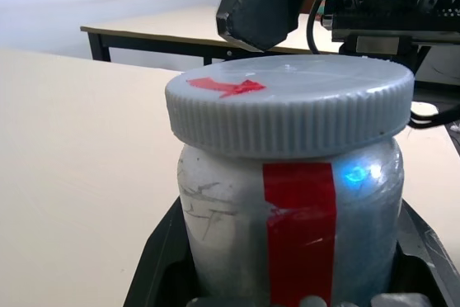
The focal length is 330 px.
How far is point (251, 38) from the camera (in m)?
0.13
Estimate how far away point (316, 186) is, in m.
0.07
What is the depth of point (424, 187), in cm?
38.0
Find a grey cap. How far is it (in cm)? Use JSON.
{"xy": [288, 101], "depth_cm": 6.0}
